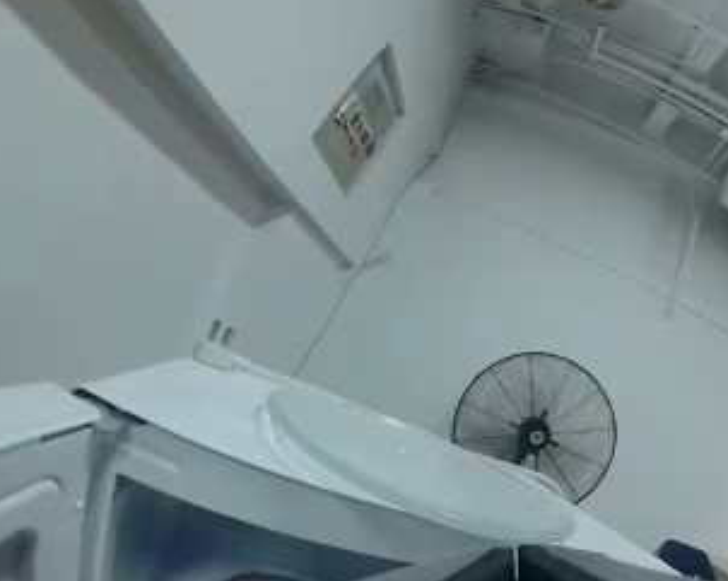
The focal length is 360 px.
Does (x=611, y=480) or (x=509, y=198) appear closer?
(x=611, y=480)

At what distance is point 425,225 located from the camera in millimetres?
2069

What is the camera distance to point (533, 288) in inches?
71.34

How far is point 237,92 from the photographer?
3.330ft

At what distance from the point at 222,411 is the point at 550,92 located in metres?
2.548

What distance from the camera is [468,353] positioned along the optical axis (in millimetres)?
1804

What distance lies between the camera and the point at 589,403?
1303 millimetres

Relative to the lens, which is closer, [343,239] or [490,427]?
[490,427]

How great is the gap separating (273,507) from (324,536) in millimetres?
30

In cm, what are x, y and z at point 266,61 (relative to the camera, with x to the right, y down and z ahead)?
(-30.8, -64.1, 103.8)

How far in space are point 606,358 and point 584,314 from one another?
27.1cm

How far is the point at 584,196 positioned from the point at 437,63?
1.104 meters

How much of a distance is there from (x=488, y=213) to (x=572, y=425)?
4.139ft

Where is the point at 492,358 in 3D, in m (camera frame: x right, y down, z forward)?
(0.646, 0.340, 1.764)

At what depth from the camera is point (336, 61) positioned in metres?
1.263

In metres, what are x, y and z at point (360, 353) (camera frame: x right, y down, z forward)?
(-0.026, 0.324, 1.945)

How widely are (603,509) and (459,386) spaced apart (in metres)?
1.054

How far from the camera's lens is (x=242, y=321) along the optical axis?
1525mm

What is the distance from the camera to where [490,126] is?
215.7 centimetres

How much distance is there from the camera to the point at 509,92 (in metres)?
2.168
